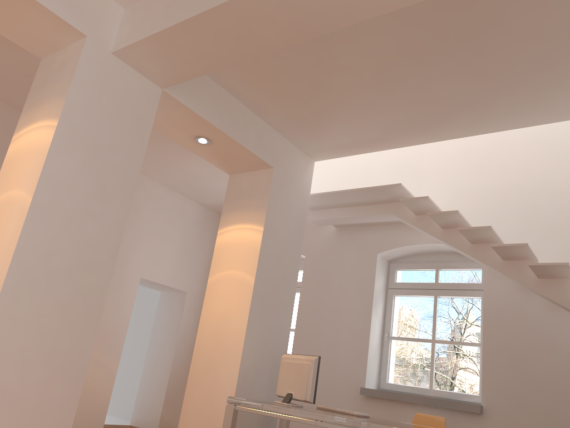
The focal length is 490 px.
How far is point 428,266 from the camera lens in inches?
243

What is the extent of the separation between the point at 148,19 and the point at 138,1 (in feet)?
1.01

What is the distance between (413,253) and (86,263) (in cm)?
421

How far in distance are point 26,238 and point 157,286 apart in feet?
14.8

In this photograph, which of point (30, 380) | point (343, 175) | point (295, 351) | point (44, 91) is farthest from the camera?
point (343, 175)

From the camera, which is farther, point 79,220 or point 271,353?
point 271,353

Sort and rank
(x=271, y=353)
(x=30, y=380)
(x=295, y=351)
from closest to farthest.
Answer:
(x=30, y=380), (x=271, y=353), (x=295, y=351)

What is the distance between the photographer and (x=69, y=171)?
3.30 meters

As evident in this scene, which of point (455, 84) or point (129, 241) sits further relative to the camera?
point (129, 241)

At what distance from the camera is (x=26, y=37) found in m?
3.60

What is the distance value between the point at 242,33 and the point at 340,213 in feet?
10.4

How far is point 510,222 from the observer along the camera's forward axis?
5.44 m

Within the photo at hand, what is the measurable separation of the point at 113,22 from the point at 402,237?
160 inches

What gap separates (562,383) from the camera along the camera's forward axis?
464 cm

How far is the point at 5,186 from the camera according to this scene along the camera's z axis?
134 inches

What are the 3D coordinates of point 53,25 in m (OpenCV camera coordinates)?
(-1.60, -1.31, 3.42)

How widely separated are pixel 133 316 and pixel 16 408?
19.2ft

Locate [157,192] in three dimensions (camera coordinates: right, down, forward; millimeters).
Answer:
(-1861, -314, 7223)

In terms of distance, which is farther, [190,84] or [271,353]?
[271,353]

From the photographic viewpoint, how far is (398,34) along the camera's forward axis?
3.57 m

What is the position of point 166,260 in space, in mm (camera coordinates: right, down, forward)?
(-1740, 684, 7263)

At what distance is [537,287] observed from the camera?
444 cm

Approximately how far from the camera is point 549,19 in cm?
322
